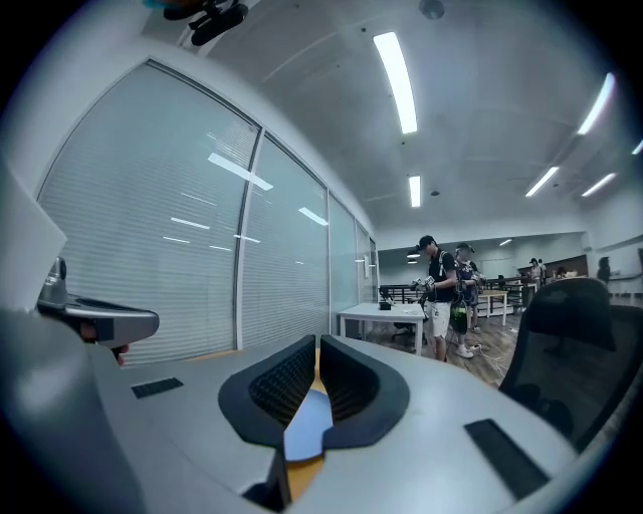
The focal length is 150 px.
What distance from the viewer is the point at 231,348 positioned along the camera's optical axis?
76.8cm

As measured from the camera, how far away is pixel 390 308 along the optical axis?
1927 millimetres

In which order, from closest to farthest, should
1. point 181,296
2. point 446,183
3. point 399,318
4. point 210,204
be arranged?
point 181,296 < point 210,204 < point 399,318 < point 446,183

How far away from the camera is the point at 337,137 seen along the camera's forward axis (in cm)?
234.3

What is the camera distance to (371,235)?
4.16 meters

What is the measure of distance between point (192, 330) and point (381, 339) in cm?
313.4

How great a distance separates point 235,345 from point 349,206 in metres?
2.74

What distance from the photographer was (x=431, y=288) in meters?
1.49

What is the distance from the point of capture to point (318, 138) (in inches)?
81.33

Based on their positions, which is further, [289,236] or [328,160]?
[328,160]

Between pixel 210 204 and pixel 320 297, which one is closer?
pixel 210 204

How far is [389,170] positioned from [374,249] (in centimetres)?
230.9

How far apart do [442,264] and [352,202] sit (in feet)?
6.79

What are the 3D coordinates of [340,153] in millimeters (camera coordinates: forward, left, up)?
(2721, -438, 2225)

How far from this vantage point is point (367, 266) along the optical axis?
11.388 feet

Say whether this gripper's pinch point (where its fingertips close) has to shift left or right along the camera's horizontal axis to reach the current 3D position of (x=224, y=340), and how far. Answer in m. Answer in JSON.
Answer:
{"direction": "left", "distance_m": 0.540}

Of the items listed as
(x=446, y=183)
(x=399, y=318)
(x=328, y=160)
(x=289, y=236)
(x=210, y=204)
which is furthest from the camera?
(x=446, y=183)

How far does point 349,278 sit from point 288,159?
1836 millimetres

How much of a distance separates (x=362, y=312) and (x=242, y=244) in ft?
5.36

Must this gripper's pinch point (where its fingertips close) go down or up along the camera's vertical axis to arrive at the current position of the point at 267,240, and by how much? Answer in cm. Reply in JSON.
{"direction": "up", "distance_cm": 20.6}

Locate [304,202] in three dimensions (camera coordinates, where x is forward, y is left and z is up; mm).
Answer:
(1520, 145, 615)

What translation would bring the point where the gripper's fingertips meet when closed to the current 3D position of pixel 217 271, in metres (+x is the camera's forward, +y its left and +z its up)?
(0.655, 0.562, -0.006)

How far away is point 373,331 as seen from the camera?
131.18 inches

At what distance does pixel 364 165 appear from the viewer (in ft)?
10.04

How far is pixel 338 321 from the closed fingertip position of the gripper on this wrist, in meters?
1.99

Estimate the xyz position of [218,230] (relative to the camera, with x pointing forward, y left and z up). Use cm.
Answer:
(77.7, 57.9, 17.8)

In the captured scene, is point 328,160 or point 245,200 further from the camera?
point 328,160
